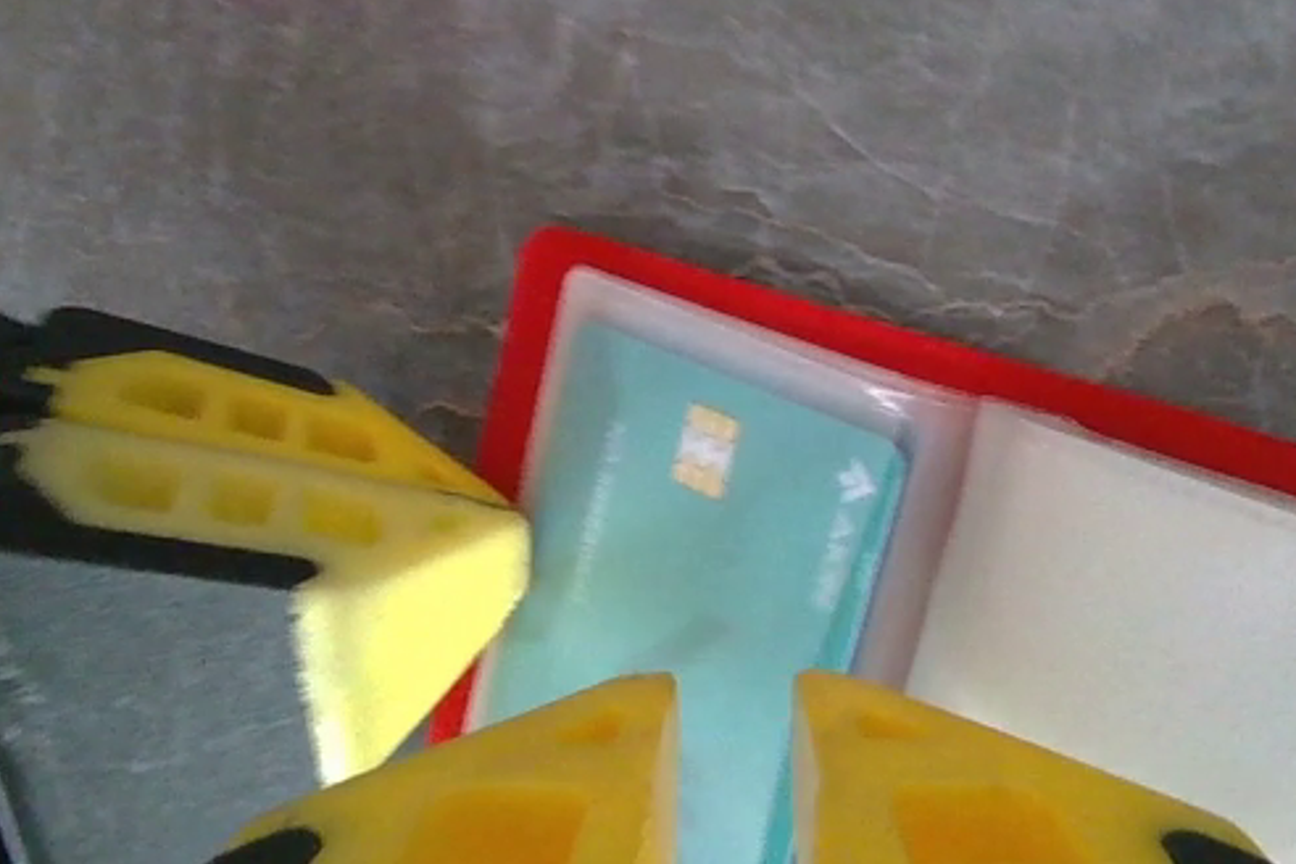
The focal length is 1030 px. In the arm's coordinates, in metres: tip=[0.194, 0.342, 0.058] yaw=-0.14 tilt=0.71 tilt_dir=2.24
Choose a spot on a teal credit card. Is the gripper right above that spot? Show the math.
Teal credit card: pixel (709, 512)
Where the gripper would land: (901, 626)
Gap right in the picture: about -0.026 m
Gap up in the picture: about 0.012 m
Picture right, in the arm's axes = (cos(yaw), sin(yaw)) = (cos(-0.14), sin(-0.14)) = (0.990, -0.140)
Picture up, in the arm's axes = (-sin(yaw), cos(yaw)) = (0.140, 0.990)
Move = gap right * picture right + gap up * picture up = -0.026 * (0.990, -0.140) + 0.012 * (0.140, 0.990) = (-0.024, 0.016) m
Goal = tip + move = (0.194, 0.342) + (-0.024, 0.016) = (0.170, 0.358) m
Length of the move = sqrt((-0.024)^2 + 0.016^2) = 0.029 m
Lined up (within 0.02 m)? 0.029 >= 0.02, so no
